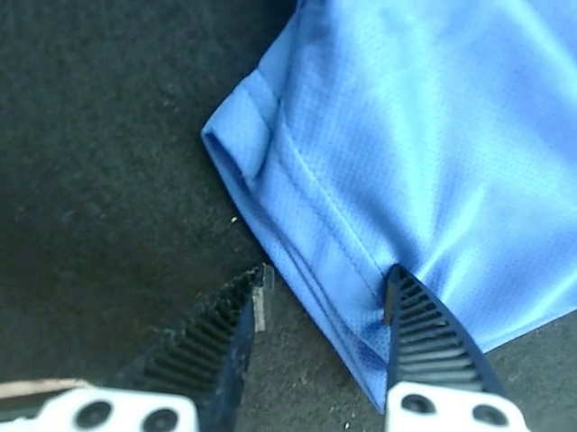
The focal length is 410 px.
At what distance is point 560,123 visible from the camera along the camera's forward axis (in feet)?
0.413

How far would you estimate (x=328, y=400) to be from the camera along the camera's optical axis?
0.153 m

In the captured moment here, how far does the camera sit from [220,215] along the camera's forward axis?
130mm

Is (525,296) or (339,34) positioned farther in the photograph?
(525,296)

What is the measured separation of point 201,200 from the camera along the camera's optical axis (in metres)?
0.128

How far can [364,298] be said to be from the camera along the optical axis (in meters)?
0.136

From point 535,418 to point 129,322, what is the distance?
6.29 inches

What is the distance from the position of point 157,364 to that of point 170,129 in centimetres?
6.6

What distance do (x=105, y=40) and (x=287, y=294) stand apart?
0.310 ft

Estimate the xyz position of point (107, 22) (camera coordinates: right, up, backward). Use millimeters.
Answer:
(-48, 51, -112)

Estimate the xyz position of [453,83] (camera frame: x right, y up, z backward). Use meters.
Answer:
(0.051, 0.038, -0.123)

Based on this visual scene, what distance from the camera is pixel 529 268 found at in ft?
0.449

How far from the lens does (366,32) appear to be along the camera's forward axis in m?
0.113

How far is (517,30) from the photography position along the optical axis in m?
0.118

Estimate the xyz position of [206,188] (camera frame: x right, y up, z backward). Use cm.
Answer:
(-2.4, 0.7, -12.8)

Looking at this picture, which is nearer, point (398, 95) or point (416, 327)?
point (416, 327)

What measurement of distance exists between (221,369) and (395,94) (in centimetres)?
8.8

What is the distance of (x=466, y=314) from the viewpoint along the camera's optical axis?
0.464 feet

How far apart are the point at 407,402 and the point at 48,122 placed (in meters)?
0.117

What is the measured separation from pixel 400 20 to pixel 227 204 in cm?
7.4

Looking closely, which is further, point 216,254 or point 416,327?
point 216,254
